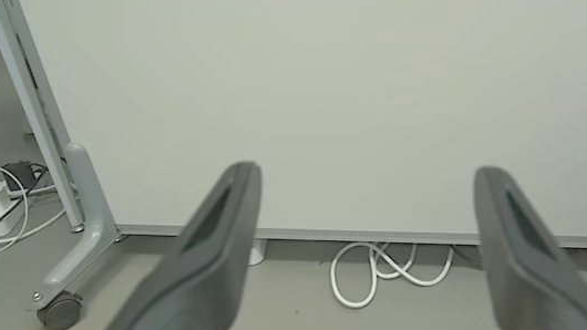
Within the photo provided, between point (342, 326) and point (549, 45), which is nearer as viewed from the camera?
point (549, 45)

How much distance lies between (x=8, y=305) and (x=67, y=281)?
176mm

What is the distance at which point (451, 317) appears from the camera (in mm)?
778

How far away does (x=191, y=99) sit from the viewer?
853 millimetres

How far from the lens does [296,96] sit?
0.792 m

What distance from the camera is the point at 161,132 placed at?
90.3cm

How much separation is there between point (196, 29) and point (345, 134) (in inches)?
10.16

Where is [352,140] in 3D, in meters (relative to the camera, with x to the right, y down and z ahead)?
(0.086, -0.036, 0.796)

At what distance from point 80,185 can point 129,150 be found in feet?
0.411

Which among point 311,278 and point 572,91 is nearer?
point 572,91

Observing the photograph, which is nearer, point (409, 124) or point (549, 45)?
point (549, 45)

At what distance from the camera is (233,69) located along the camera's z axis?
804 mm

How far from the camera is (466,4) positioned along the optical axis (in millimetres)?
649

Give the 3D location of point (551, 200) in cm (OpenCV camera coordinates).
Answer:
(36.7, 5.3, 73.8)

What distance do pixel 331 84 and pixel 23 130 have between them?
1.535 m

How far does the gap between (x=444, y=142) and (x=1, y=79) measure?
241.4 centimetres

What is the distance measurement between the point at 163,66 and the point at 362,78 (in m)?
0.304

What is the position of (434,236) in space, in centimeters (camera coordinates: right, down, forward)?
(21.9, 11.3, 83.1)

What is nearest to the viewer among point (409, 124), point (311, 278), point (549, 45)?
point (549, 45)

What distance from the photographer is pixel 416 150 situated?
0.769 metres

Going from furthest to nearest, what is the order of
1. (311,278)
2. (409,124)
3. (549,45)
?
(311,278)
(409,124)
(549,45)

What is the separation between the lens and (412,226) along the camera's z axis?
0.836 meters

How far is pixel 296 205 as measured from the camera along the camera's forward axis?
0.889m
